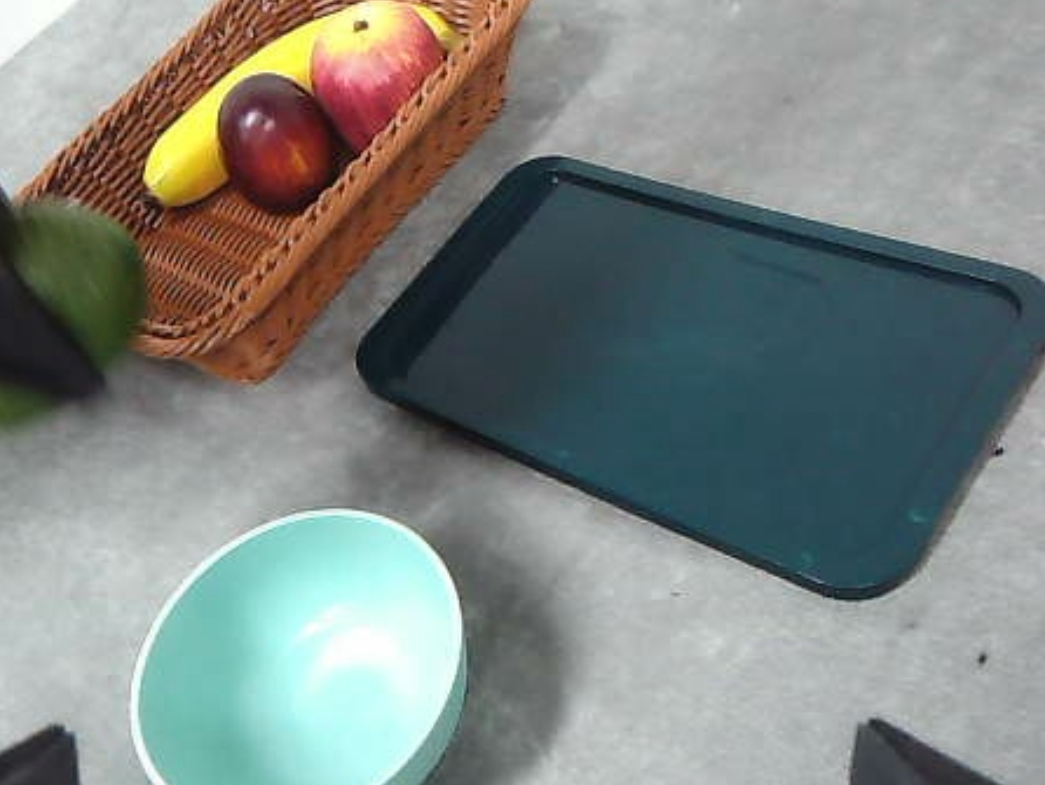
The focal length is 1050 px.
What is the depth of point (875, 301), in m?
0.44
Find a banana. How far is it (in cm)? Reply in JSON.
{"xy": [200, 130], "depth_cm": 56.9}
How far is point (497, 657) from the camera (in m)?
0.40
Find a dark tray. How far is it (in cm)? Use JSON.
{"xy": [706, 366], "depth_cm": 44.8}
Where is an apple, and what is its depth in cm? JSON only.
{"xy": [376, 69], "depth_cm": 52.6}
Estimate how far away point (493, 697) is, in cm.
39.5
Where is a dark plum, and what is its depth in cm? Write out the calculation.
Position in the image: (275, 139)
Endpoints: (233, 183), (315, 101)
Size in pixels = √((315 - 233)² + (183 - 101)²) = 116 px
Actual size ≈ 6.1 cm
Distance = focal length × actual size / size in pixels = 1050 × 6.1 / 116 = 55.2 cm
